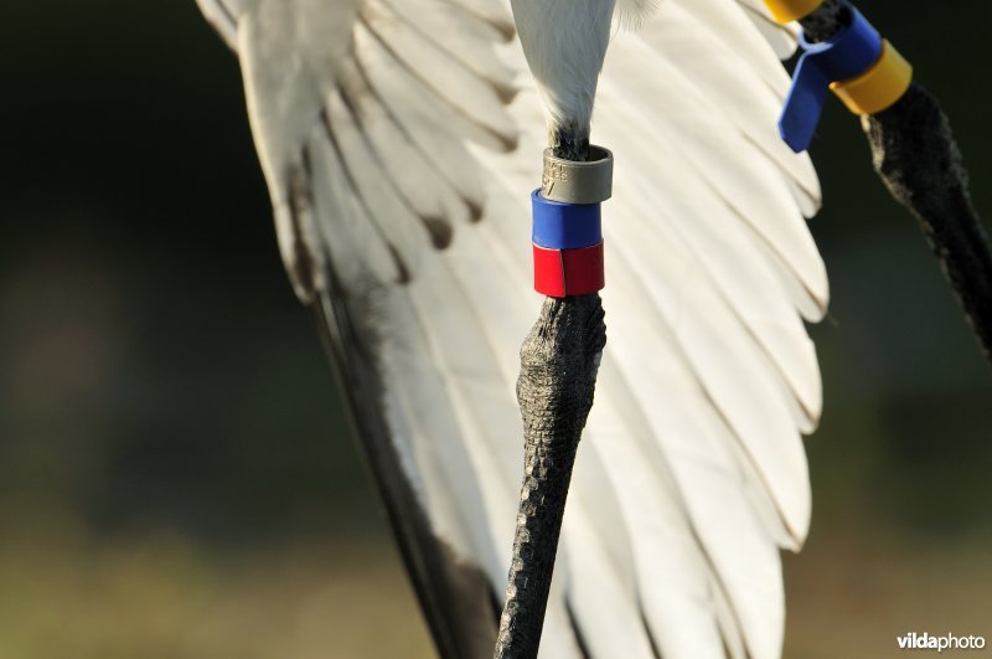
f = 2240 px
Operator: Find the distance between the yellow plastic leg ring seen at (x=877, y=83) and the spot at pixel (x=629, y=457). Tell me briefly.
Robot: Just about 10.0 cm.
Operator: Tell me the distance from the viewpoint to the yellow plastic leg ring seen at (x=877, y=83). Tell me briefly.
Robot: Approximately 47.0 cm.
Operator: Is the camera more than 90 cm away from the spot at pixel (x=947, y=209)?
Robot: no
Operator: How far off is the spot at pixel (x=916, y=195) from whoever took this picture? Tell me briefly.
Robot: Looks like 49.1 cm.
Operator: So how far away from us is the spot at pixel (x=629, y=457) in this picture? Answer in a sentence.
Robot: The depth is 50.2 cm.
Operator: Report the point-to-point distance between the spot at pixel (x=484, y=421) and the spot at pixel (x=947, y=209). Tell me briefly.
Robot: approx 11.5 cm
Operator: How much distance separates the camera from the spot at pixel (x=484, y=421)? Answer in a sentence.
Robot: It's 51.5 cm away.
